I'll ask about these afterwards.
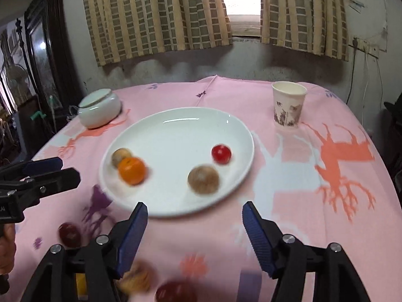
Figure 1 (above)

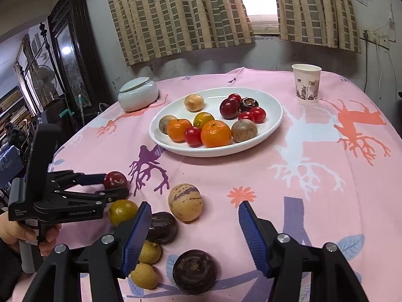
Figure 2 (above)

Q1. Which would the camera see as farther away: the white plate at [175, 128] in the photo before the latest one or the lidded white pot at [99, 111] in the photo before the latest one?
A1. The lidded white pot.

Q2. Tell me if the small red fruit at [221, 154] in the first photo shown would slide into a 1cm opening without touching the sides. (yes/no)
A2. No.

